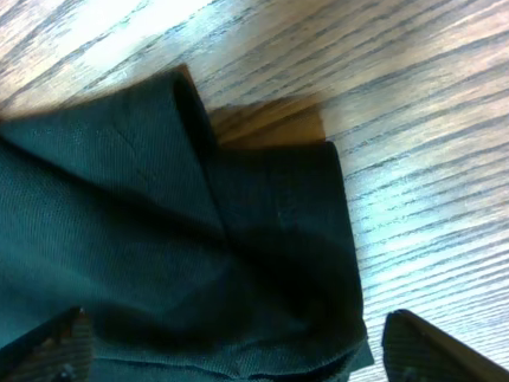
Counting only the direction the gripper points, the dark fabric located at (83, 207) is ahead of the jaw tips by 1.9 inches.
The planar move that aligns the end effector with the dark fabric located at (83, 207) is 2.1 inches left and 0.3 inches up.
